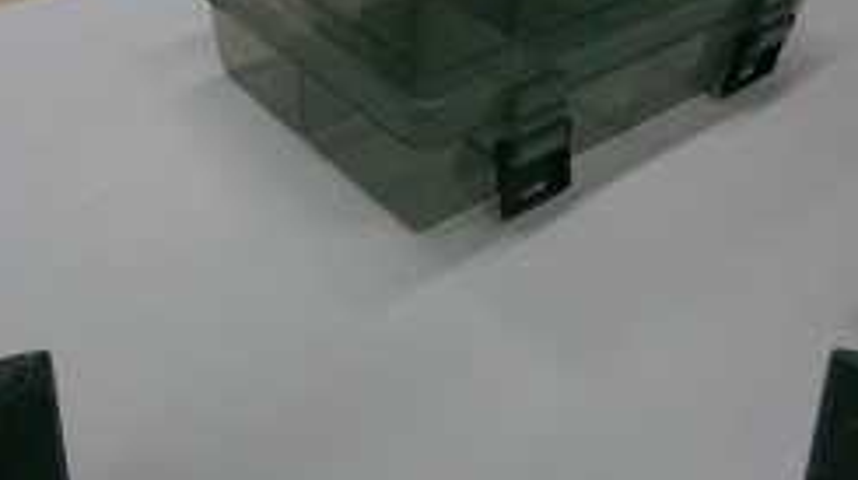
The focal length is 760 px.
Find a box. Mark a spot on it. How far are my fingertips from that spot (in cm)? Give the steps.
Where the fingertips would meet: at (438, 373), depth ≈ 11.4 cm
Box: at (460, 33), depth ≈ 23.7 cm
Forward = object depth - fingertip depth = 23.7 - 11.4 = 12.3 cm
Right of the fingertips ≈ 1.7 cm
Down from the fingertips ≈ -9.8 cm
Distance = √(forward² + right² + down²) = √(12.3² + 1.7² + (-9.8)²) = 15.8 cm
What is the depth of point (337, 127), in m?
0.25
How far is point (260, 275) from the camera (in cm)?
22.7
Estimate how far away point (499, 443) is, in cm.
18.7
